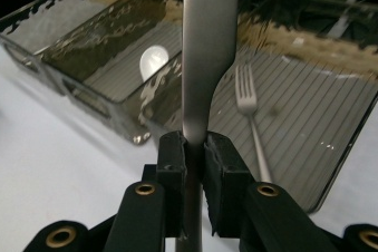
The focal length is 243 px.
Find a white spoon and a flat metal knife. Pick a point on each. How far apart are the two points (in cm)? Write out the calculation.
White spoon: at (153, 60), depth ≈ 35.4 cm
Flat metal knife: at (207, 60), depth ≈ 9.0 cm
Gap in the image plane ≈ 8.7 cm
Depth gap = 35.4 - 9.0 = 26.4 cm
Straight-line distance = √(gap in the image plane² + depth gap²) = √(8.7² + 26.4²) = 27.8 cm
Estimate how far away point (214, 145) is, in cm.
9.2
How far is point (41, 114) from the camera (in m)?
0.351
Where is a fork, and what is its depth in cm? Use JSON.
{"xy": [252, 111], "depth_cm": 29.4}
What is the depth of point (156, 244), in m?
0.051
